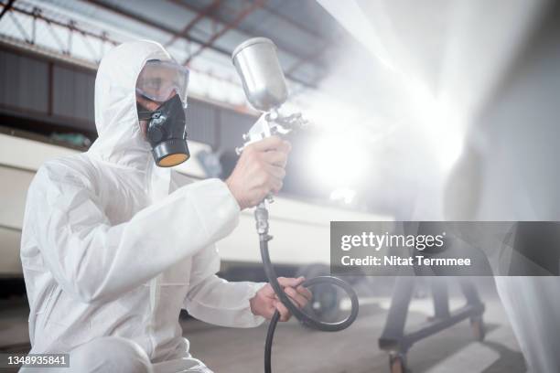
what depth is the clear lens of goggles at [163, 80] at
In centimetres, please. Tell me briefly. The clear lens of goggles at [163, 80] sits 120.4 centimetres from the camera.
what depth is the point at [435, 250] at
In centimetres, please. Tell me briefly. The point at [435, 250] sits 155.9 centimetres from the camera.
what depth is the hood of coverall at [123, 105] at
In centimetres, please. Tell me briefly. The hood of coverall at [123, 105] sits 113.2 centimetres from the camera.
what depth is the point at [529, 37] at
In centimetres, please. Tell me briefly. The point at [529, 37] sits 106.4 centimetres from the camera.
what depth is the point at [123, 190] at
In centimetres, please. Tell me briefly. The point at [123, 190] sits 110.5 centimetres from the camera.
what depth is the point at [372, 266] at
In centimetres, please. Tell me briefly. The point at [372, 266] sits 160.9 centimetres from the camera.
